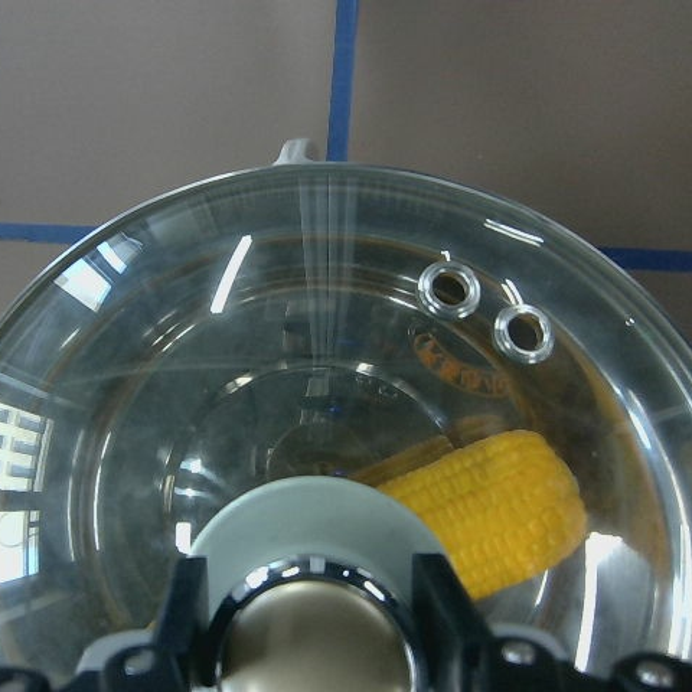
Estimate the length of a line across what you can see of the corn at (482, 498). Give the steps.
Physical span ≈ 4.7 cm
Edge pixels: (460, 449), (520, 580)
Span in the image = sqrt((520 - 460)^2 + (580 - 449)^2) = 144 px
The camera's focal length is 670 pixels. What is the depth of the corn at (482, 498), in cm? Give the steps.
Depth = focal length * physical span / span in the image = 670 * 4.7 / 144 = 21.9 cm
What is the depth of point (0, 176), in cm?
35.0
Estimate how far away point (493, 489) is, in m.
0.223
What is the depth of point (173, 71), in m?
0.342
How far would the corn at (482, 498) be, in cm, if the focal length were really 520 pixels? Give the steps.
Depth = focal length * physical span / span in the image = 520 * 4.7 / 144 = 17.0 cm
